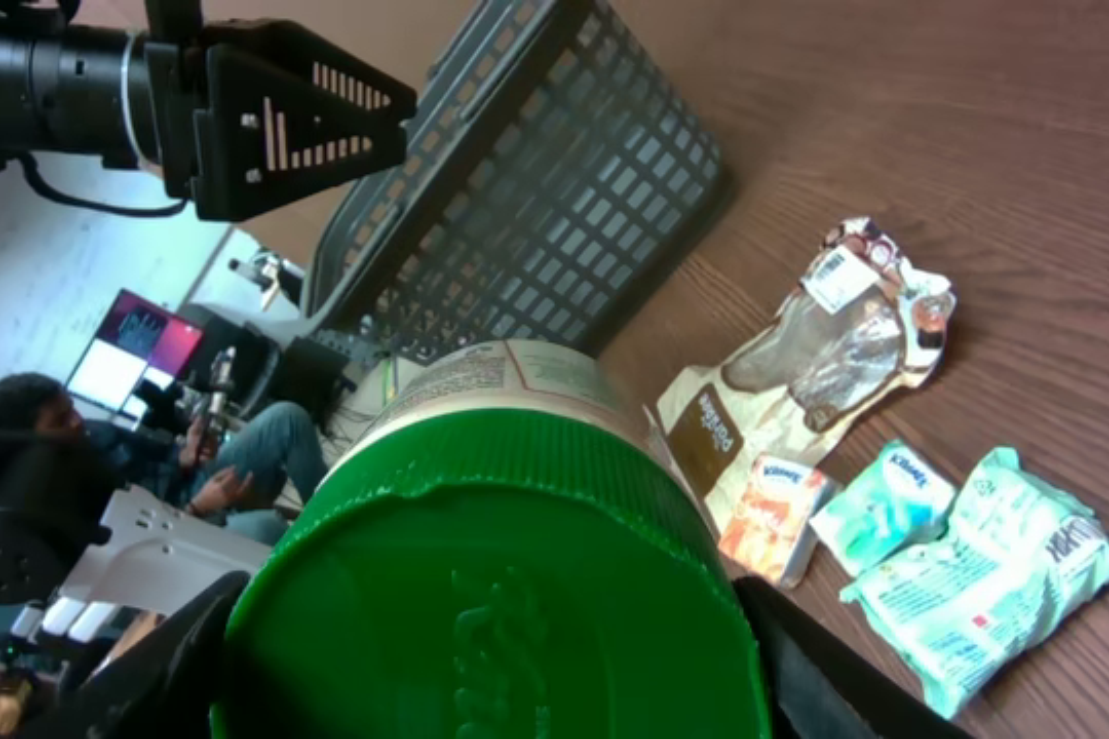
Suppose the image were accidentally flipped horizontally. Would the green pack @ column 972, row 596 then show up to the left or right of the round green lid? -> Left.
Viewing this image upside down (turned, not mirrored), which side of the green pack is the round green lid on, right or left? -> Right.
